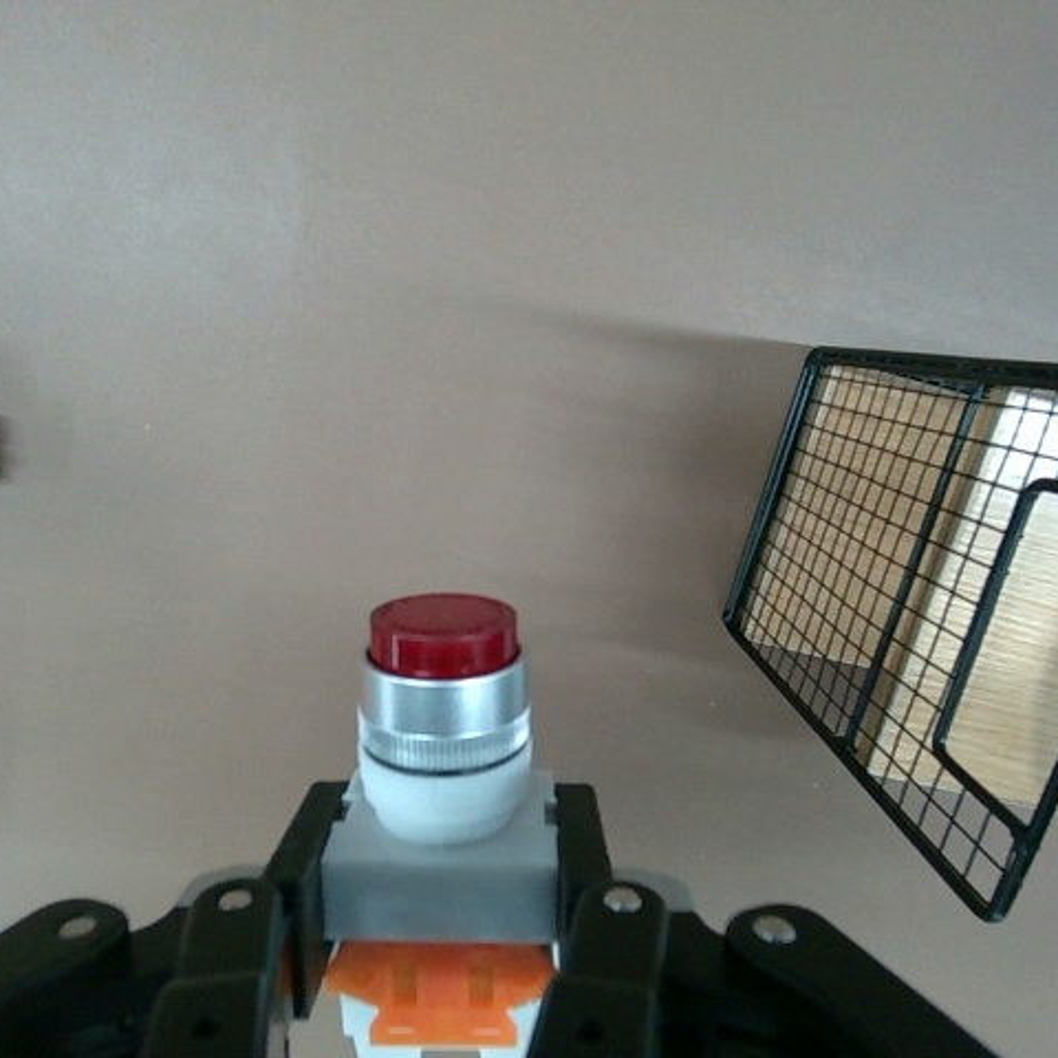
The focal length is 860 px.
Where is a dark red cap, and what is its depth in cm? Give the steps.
Position in the image: (424, 638)
Opposite edges: (371, 635), (516, 635)
Apparent size = 516 - 371 = 145 px
True size ≈ 2.2 cm
Depth = focal length · true size / apparent size = 860 · 2.2 / 145 = 13.0 cm
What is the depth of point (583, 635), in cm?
47.8
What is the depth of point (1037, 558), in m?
0.307
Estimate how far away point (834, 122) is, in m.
0.415
